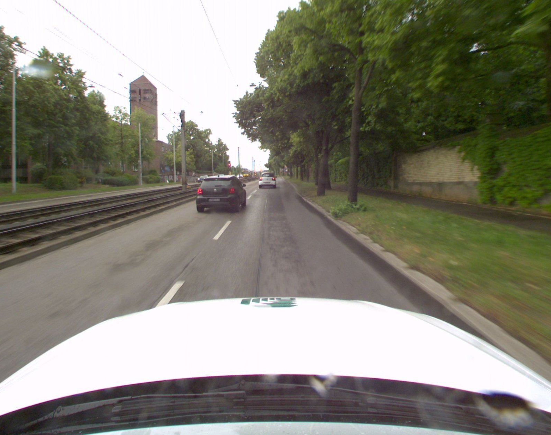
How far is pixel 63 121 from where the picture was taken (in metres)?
34.7

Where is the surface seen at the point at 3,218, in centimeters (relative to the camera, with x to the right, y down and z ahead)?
(-1052, 4, 1277)

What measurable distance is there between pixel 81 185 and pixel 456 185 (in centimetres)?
4106

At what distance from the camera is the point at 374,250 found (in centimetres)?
648

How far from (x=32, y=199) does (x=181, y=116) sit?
1337cm

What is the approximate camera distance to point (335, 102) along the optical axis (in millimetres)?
16722

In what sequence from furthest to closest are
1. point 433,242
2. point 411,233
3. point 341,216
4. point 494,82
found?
point 494,82 → point 341,216 → point 411,233 → point 433,242

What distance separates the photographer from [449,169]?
14.8 m

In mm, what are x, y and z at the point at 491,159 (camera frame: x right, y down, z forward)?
(7363, -1984, 11596)

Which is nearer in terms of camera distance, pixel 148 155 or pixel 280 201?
pixel 280 201

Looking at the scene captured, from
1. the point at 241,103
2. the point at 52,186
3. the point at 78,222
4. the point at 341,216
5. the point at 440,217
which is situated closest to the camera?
the point at 440,217

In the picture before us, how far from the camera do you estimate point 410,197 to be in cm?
1675

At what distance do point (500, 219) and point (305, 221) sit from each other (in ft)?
16.9

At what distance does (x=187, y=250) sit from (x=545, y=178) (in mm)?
9954

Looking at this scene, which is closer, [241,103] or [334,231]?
[334,231]

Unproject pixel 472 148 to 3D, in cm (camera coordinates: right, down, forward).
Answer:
(739, -257, 1264)

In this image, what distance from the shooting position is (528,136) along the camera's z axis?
9.86 meters

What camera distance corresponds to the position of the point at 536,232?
22.2ft

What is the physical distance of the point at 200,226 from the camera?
381 inches

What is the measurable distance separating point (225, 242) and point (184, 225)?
281 centimetres

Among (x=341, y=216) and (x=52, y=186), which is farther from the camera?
(x=52, y=186)

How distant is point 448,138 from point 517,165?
184 inches

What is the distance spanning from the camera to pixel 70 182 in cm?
3729
